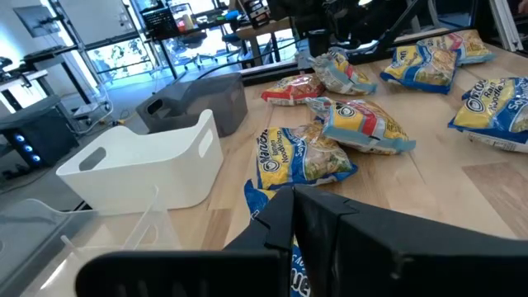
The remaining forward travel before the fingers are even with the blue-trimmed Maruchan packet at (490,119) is 0.209m.
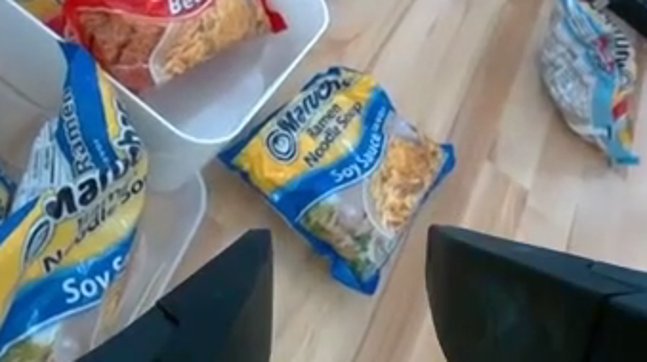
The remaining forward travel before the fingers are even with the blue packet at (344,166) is 0.259m.
